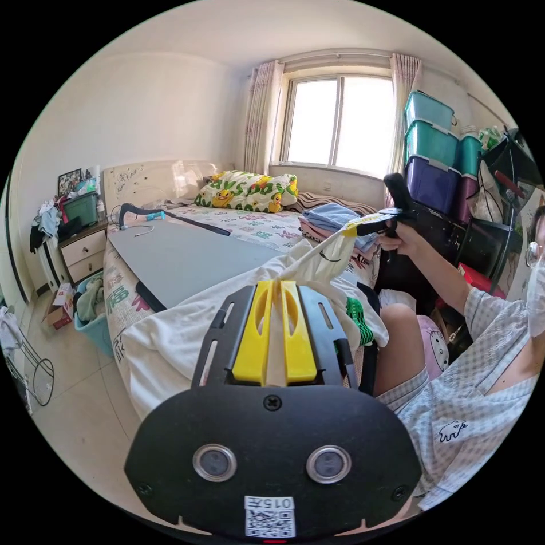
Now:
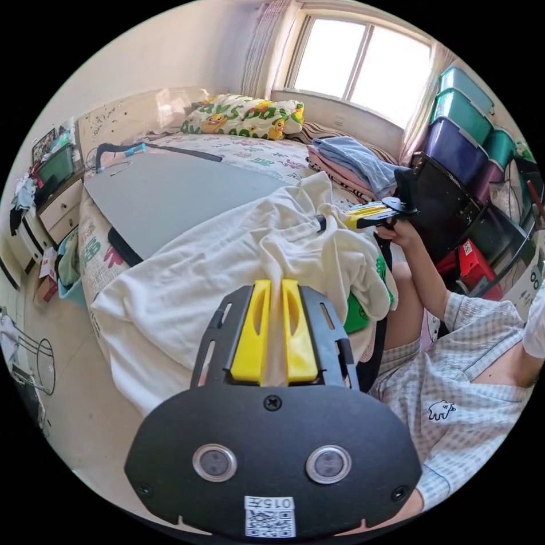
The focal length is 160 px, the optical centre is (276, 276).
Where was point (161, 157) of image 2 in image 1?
[178, 226]
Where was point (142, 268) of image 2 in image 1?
[168, 313]
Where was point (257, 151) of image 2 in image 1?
[259, 225]
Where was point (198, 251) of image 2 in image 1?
[210, 305]
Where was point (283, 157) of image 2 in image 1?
[280, 229]
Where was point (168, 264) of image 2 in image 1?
[187, 312]
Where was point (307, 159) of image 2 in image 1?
[299, 229]
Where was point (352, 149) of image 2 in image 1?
[336, 214]
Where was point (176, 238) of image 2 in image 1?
[194, 295]
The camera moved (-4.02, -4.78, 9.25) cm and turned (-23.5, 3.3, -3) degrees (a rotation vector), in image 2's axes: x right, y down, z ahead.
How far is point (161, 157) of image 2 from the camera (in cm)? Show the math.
Match in image 1: (178, 226)
Lens distortion: too large to triangulate
Depth by eye ≈ 67.4 cm
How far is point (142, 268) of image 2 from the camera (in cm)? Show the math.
Match in image 1: (168, 313)
Lens distortion: too large to triangulate
Depth by eye ≈ 25.1 cm
